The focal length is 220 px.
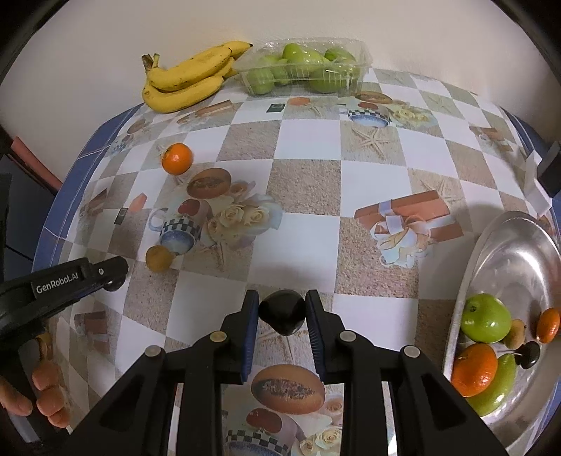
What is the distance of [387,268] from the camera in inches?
5.78

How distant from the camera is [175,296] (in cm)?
17.0

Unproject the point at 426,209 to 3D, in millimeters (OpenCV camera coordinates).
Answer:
(129, -27, 156)

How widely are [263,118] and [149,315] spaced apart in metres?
0.253

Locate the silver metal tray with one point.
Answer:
(519, 253)

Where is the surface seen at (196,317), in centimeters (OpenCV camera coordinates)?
(-6.8, 6.3, 16.0)

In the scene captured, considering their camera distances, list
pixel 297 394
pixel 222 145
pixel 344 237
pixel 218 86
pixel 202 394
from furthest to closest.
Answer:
1. pixel 218 86
2. pixel 222 145
3. pixel 344 237
4. pixel 297 394
5. pixel 202 394

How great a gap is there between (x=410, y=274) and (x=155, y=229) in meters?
0.243

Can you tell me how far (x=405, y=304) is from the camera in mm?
134

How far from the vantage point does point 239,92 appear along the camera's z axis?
0.283 meters

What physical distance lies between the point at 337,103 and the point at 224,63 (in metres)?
0.210

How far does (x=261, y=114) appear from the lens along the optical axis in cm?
23.8

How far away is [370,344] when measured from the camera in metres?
0.067

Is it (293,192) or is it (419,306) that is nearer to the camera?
(419,306)

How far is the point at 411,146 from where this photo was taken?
0.182 meters

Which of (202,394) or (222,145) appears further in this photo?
(222,145)

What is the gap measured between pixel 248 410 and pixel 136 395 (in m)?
0.114

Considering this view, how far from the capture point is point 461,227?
0.143m
